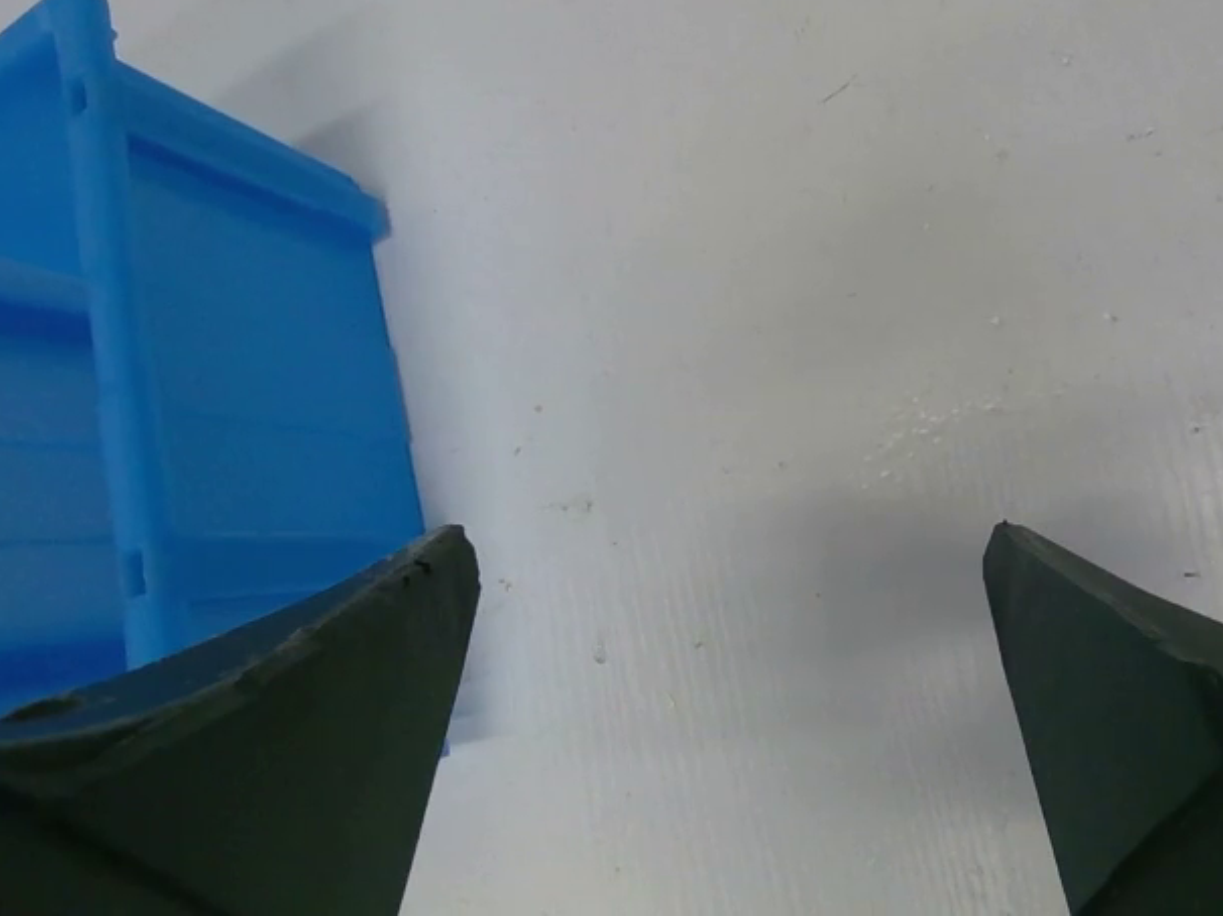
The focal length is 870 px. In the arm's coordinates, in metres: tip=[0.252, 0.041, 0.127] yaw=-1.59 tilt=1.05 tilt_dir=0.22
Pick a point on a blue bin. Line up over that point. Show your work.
Blue bin: at (150, 473)
Where the gripper would land: (887, 544)
Error right in the image: about -0.164 m
Error up in the image: about 0.018 m
Image right, in the arm's axes = (cos(yaw), sin(yaw)) = (cos(-1.59), sin(-1.59)) = (-0.019, -1.000)
Image up, in the arm's axes = (-sin(yaw), cos(yaw)) = (1.000, -0.019)
Move = error right * image right + error up * image up = -0.164 * (-0.019, -1.000) + 0.018 * (1.000, -0.019) = (0.021, 0.164) m
Target = tip + move = (0.252, 0.041) + (0.021, 0.164) = (0.273, 0.205) m
Distance to move = sqrt(0.021^2 + 0.164^2) = 0.165 m
Lined up before the move (within 0.02 m)? 0.165 >= 0.02, so no
